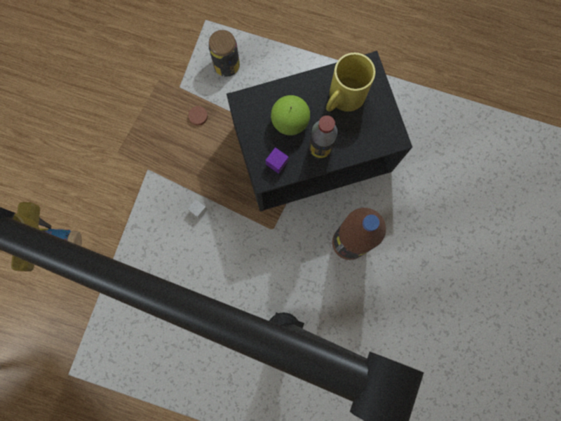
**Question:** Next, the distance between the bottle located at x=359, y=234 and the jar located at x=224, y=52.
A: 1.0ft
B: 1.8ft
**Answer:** B

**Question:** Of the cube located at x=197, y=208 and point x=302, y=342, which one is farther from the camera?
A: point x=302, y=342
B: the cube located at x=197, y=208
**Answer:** B

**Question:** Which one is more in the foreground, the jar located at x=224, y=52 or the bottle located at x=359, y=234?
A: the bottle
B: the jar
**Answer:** A

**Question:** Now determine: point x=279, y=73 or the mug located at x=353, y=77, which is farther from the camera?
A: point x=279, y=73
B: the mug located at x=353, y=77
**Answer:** A

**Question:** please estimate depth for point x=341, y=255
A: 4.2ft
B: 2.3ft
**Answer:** A

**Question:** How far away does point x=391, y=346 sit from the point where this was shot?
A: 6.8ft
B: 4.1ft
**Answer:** B

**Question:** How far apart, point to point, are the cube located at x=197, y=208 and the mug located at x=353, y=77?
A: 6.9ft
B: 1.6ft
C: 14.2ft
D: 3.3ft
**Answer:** B

